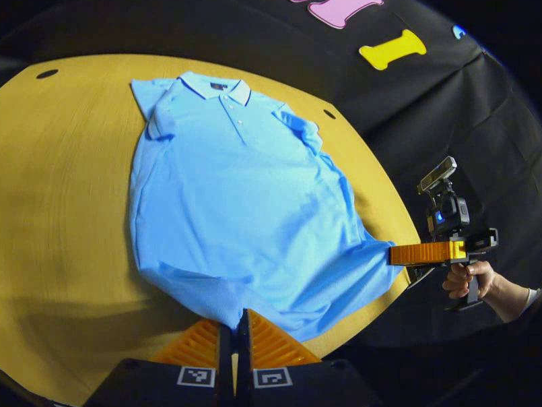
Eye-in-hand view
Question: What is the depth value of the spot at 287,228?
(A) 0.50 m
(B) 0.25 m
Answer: (B)

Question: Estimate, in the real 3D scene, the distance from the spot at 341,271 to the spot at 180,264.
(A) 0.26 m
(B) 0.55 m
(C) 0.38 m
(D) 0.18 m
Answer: (D)

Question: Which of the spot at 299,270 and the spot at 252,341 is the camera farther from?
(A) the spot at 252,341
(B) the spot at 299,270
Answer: (B)

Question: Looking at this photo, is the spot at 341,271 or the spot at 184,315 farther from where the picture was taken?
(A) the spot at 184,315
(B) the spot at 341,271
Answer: (B)

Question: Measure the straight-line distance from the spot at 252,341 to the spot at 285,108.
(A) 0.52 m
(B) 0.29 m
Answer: (A)

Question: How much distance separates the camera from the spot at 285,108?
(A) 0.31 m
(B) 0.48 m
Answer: (B)

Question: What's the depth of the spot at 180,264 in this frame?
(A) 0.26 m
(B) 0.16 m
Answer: (B)

